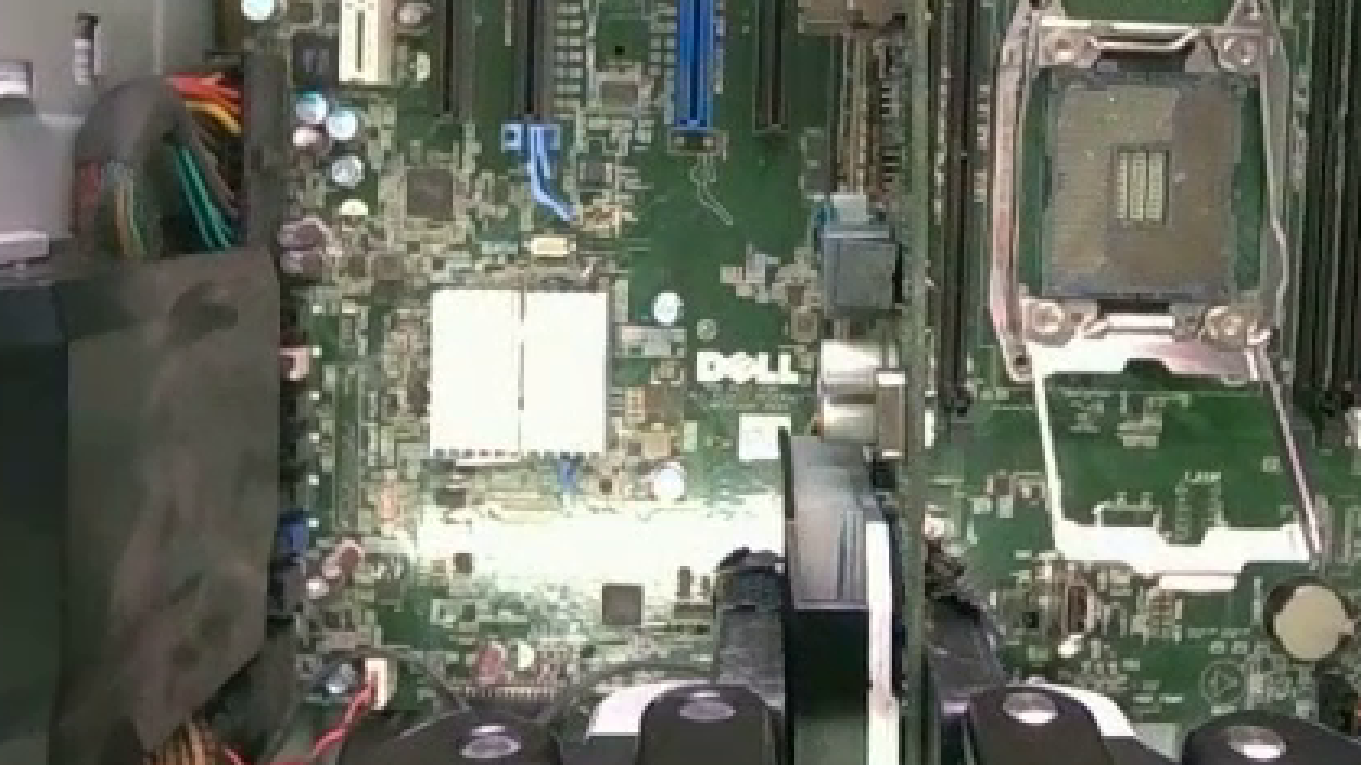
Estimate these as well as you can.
open gripper how much for the square silver processor chip at pixel x=1144, y=151? 4.8 centimetres
How far back from the lens is the motherboard at pixel x=613, y=154? 32.8 centimetres
i need the depth for the square silver processor chip at pixel x=1144, y=151 33.0 centimetres
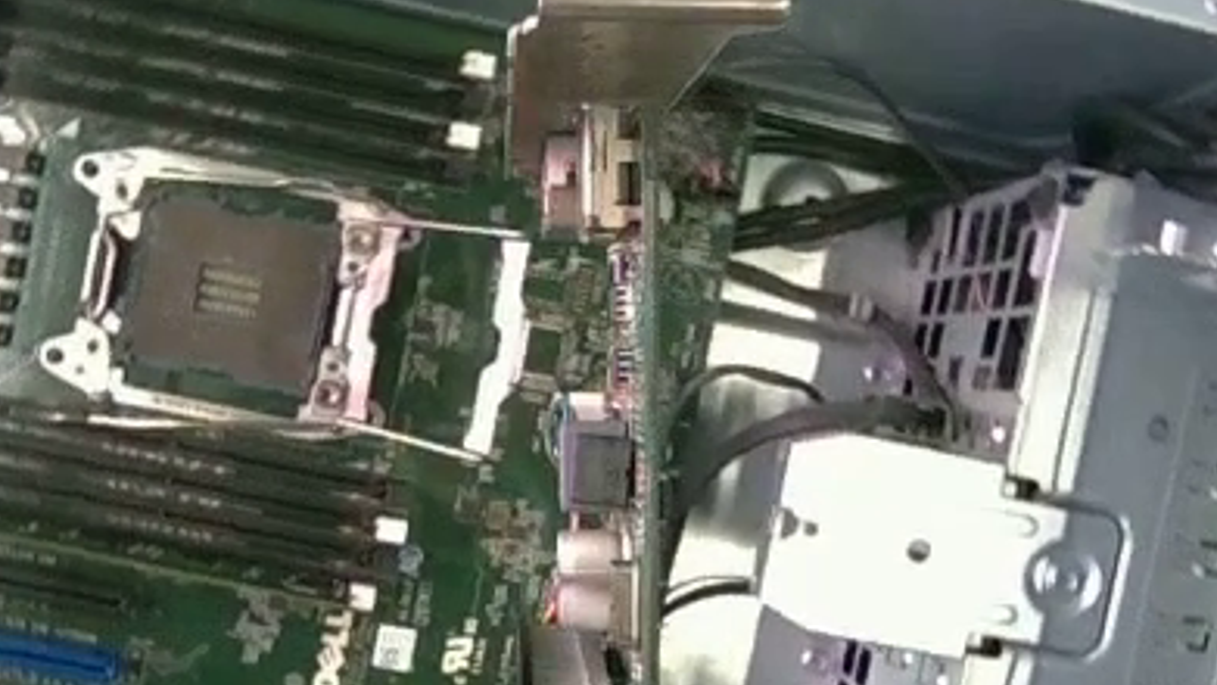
How far back from the lens is the square silver processor chip? 36.1 centimetres
i need the depth for the motherboard 36.1 centimetres
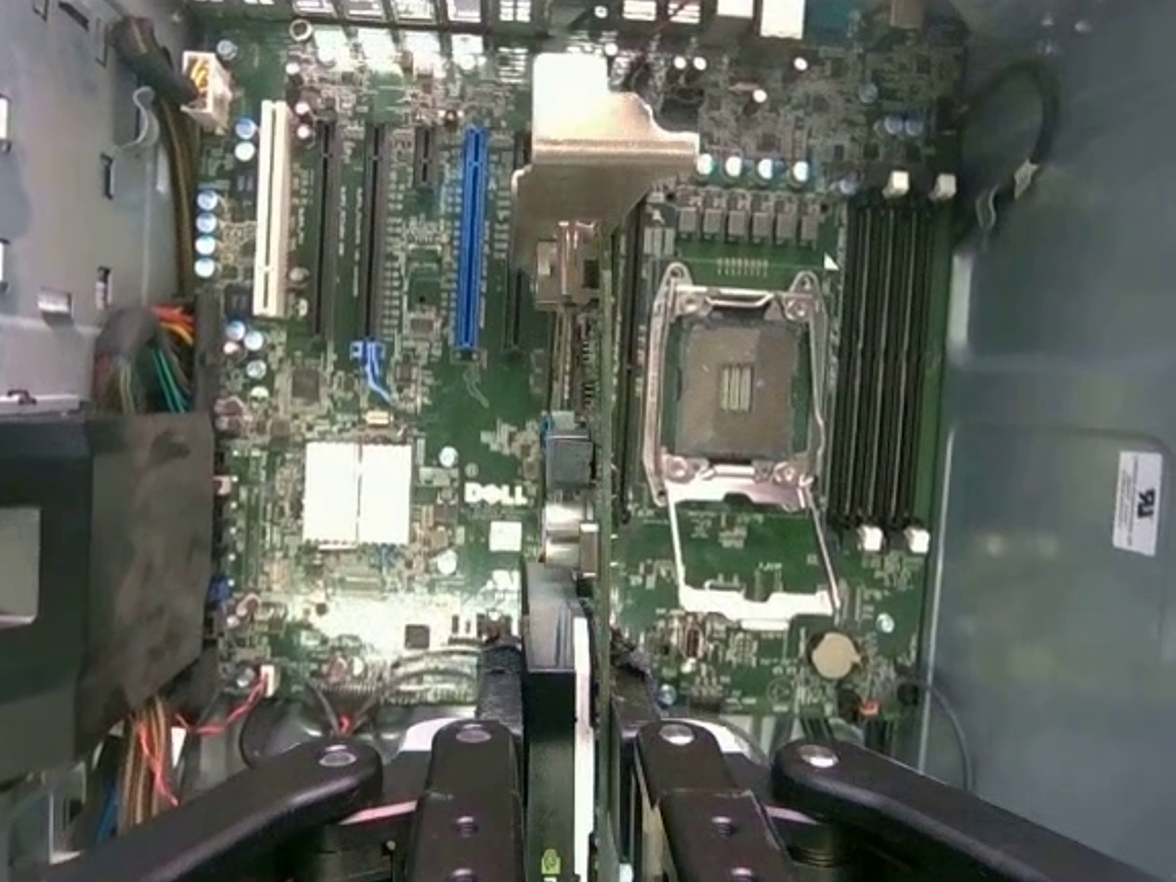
How far back from the lens is the square silver processor chip at pixel x=737, y=365? 34.3 centimetres
i need the depth for the motherboard at pixel x=424, y=389 34.0 centimetres
